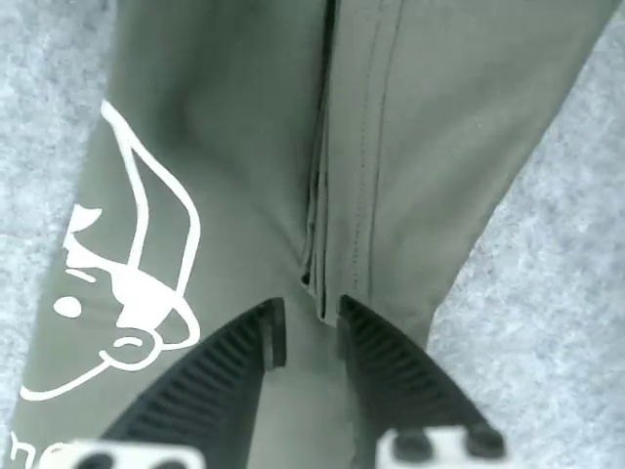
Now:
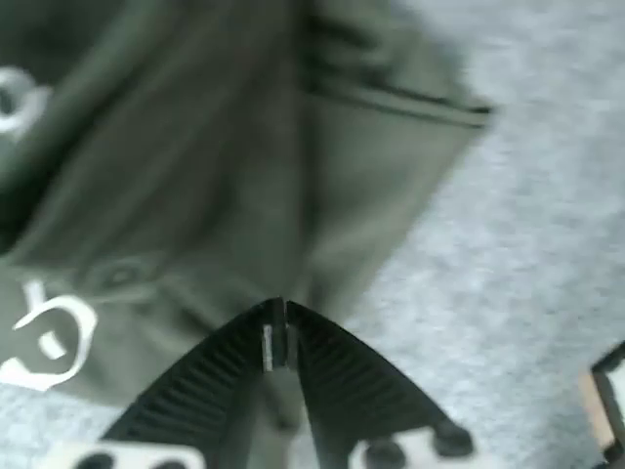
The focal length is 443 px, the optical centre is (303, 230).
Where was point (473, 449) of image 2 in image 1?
on the gripper
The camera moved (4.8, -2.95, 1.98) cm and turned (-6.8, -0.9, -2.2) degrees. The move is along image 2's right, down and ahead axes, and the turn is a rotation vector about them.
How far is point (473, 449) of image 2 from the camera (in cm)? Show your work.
Match in image 1: it moves with the camera, so can't triangulate
Estimated depth ≈ 7.6 cm
